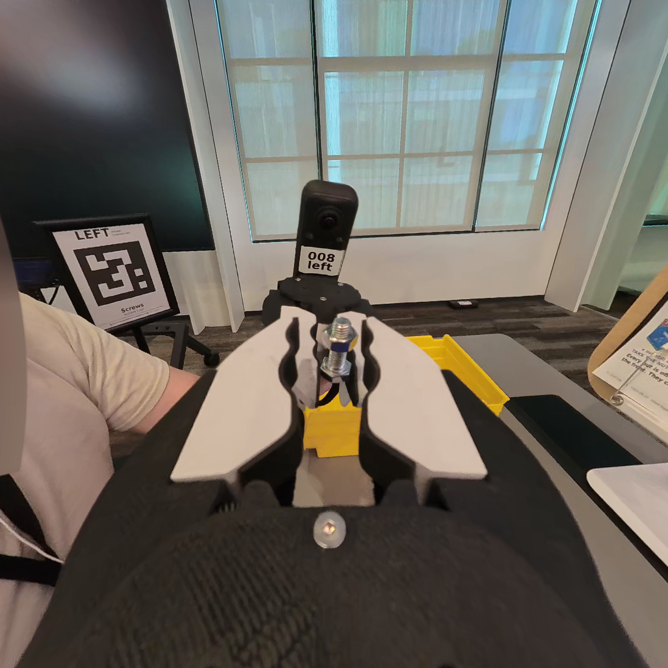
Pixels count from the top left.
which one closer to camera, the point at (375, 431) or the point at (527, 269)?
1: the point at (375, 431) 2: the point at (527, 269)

1

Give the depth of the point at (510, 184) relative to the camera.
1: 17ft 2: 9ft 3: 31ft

2

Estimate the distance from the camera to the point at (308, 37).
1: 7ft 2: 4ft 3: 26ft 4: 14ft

1

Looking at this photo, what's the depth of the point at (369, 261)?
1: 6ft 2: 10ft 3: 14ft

2

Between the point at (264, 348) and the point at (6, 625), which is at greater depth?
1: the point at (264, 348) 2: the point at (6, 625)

2

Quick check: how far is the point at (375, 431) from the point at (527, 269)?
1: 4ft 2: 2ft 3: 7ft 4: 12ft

4

